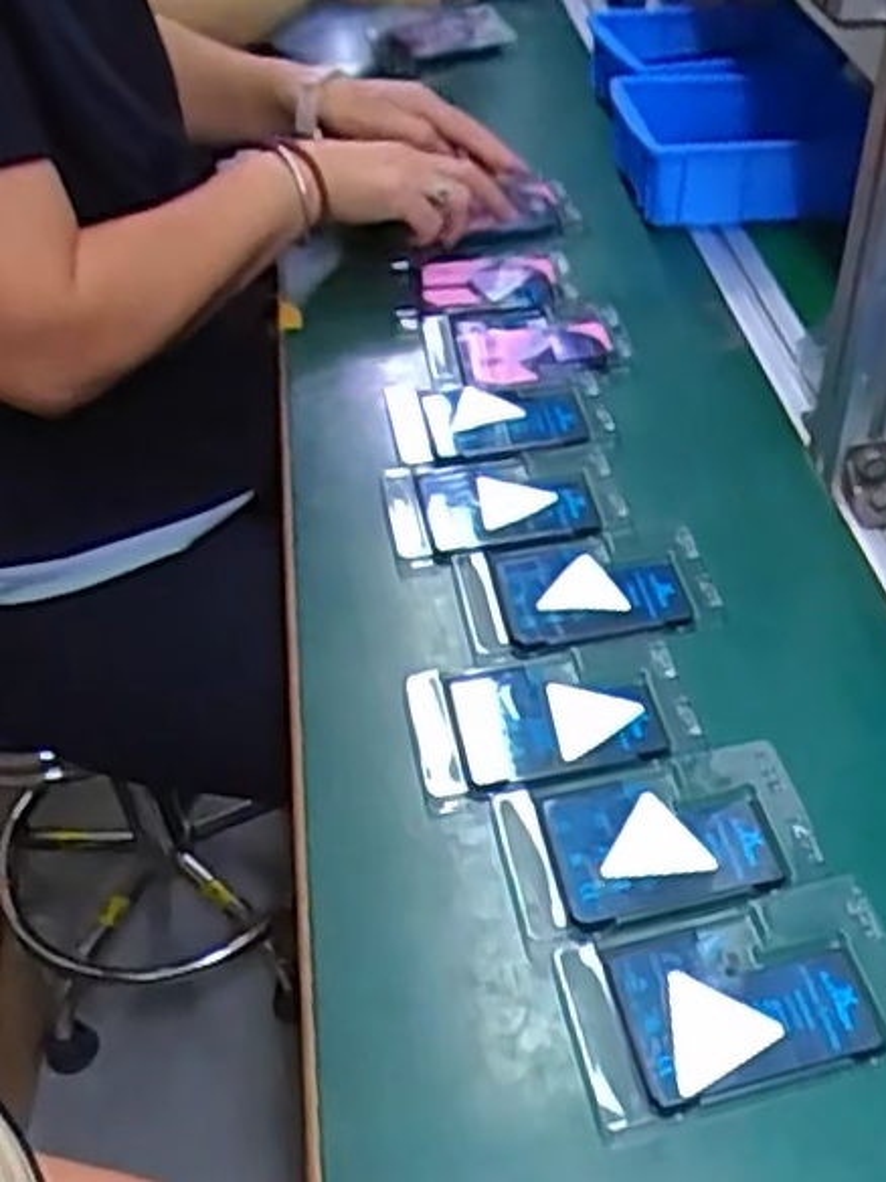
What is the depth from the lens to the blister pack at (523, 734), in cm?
56.2
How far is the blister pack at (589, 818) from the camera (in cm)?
51.4
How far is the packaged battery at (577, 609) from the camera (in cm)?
61.9
